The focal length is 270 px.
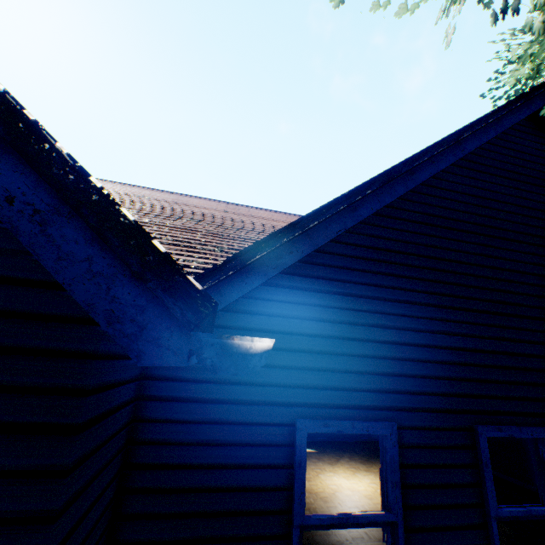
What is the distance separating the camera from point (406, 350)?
9.93ft

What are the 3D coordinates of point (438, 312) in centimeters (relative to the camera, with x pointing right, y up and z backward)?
(200, -49, -328)

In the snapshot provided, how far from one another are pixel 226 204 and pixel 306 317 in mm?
6384

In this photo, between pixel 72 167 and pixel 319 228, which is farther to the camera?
pixel 319 228

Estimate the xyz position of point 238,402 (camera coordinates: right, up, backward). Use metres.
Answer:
(-0.31, -1.19, -2.50)

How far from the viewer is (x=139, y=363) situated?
37.3 inches

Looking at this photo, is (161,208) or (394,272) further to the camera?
(161,208)

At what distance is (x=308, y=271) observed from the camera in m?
3.06

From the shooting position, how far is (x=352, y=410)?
106 inches

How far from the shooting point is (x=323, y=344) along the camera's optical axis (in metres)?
2.84

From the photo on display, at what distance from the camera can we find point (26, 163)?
3.50ft

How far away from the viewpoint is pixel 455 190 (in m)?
3.97

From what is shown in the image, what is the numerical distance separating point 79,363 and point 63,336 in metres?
0.16

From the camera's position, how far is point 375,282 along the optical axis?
3.21 meters

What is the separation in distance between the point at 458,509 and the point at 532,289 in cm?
291

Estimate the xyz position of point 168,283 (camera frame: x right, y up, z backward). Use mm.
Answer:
(-369, -38, -964)

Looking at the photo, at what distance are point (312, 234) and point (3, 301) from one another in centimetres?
228

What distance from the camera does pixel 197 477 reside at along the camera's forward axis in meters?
2.26

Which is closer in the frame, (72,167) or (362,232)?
(72,167)

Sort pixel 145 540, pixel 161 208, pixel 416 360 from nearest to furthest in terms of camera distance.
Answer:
1. pixel 145 540
2. pixel 416 360
3. pixel 161 208

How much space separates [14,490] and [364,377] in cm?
266

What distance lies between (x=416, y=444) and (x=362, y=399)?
705 mm

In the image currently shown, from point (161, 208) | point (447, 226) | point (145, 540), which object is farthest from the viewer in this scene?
point (161, 208)
